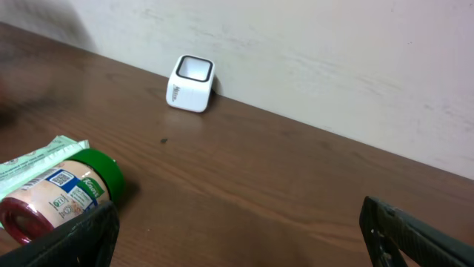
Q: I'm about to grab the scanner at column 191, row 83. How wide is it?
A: 0.085 metres.
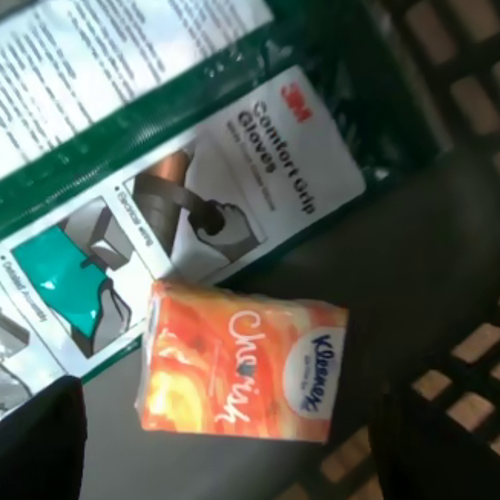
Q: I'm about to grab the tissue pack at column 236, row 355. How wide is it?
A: 0.051 metres.
